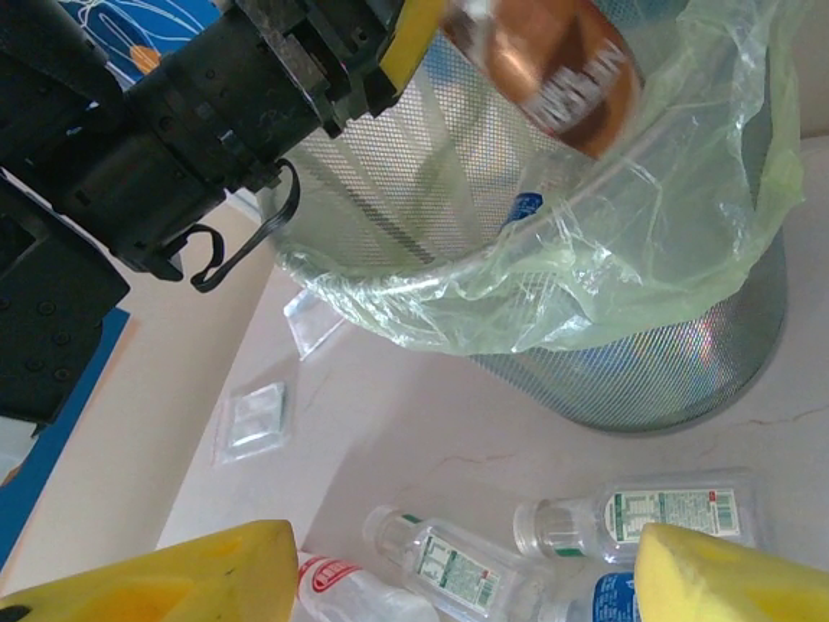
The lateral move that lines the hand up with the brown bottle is 3.9 centimeters to the right.
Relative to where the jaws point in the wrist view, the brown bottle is 7.6 centimeters up.
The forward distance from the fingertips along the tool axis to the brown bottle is 21.5 centimeters.
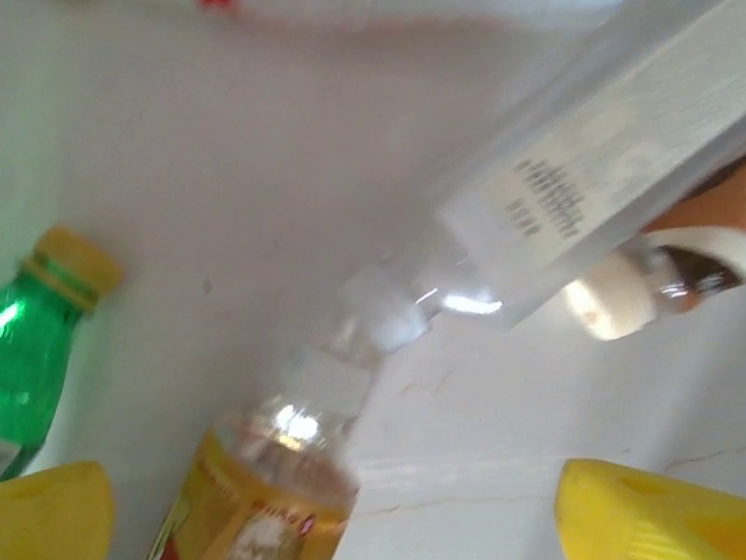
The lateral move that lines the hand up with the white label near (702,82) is 11.5 centimeters to the right.
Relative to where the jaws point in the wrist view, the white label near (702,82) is 5.6 centimeters up.
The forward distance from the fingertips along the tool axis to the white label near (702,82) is 11.0 centimeters.
